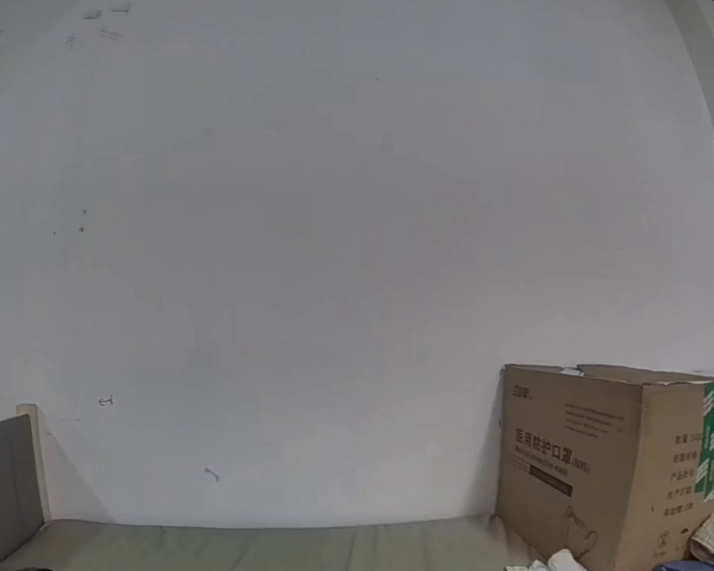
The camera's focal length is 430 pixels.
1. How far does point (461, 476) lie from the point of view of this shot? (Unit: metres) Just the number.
1.26
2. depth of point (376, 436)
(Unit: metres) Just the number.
1.23
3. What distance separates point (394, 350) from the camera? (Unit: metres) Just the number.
1.27
